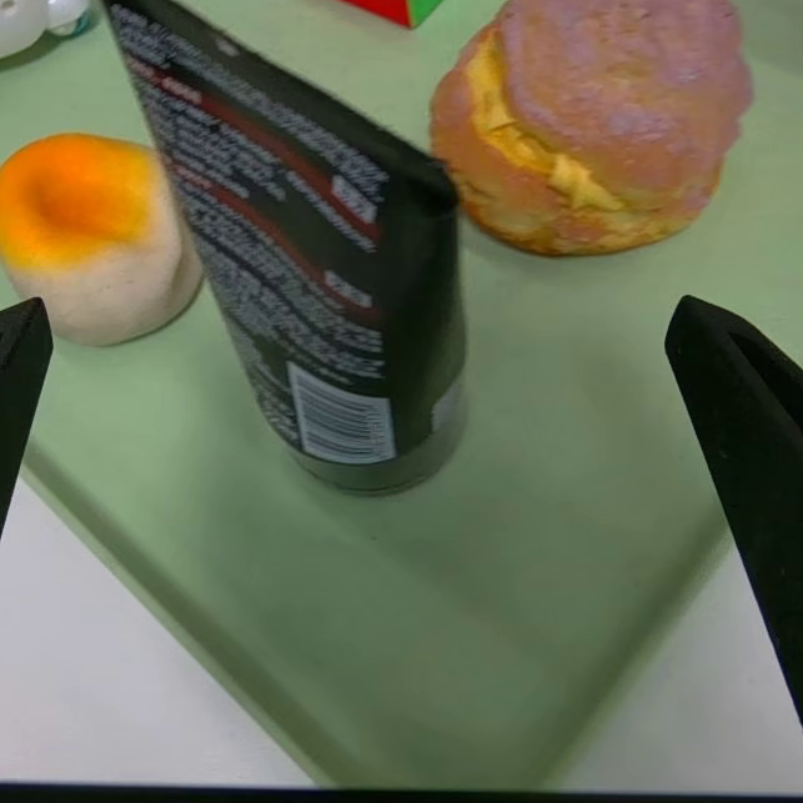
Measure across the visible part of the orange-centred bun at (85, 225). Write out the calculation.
Real size ≈ 6.2 cm
Endpoints: (48, 136), (133, 339)
Size in pixels = √((133 - 48)² + (339 - 136)²) = 220 px
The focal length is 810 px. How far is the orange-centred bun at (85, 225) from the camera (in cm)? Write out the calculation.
Depth = focal length × real size / size in pixels = 810 × 6.2 / 220 = 22.8 cm
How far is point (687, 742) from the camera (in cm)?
16.5
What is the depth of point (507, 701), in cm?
17.6
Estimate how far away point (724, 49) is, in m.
0.18
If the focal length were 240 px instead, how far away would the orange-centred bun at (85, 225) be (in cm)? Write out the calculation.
Depth = focal length × real size / size in pixels = 240 × 6.2 / 220 = 6.8 cm
